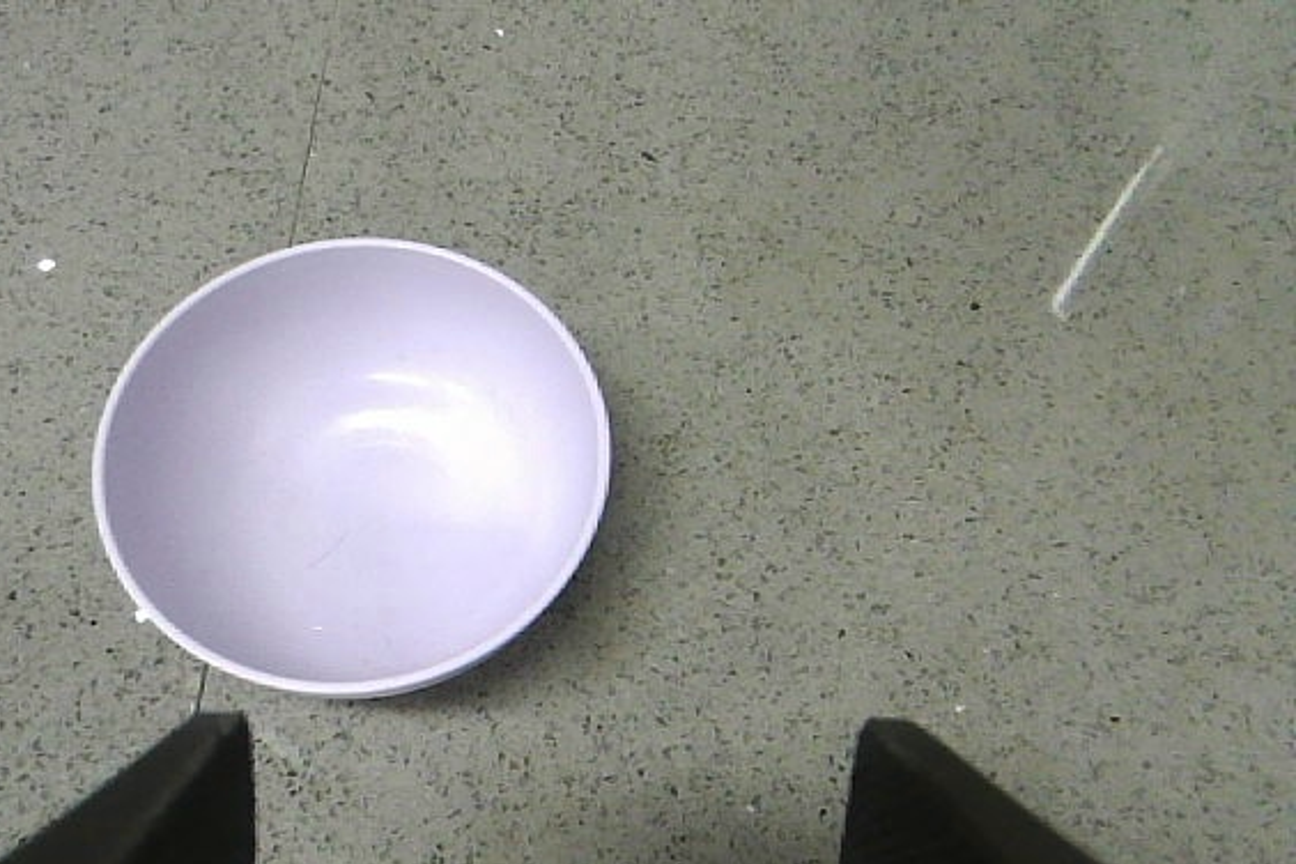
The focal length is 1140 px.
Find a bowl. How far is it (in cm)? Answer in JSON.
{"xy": [355, 446], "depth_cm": 34.8}
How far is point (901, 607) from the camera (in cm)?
34.7
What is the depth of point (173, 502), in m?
0.317
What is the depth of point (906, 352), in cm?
38.5
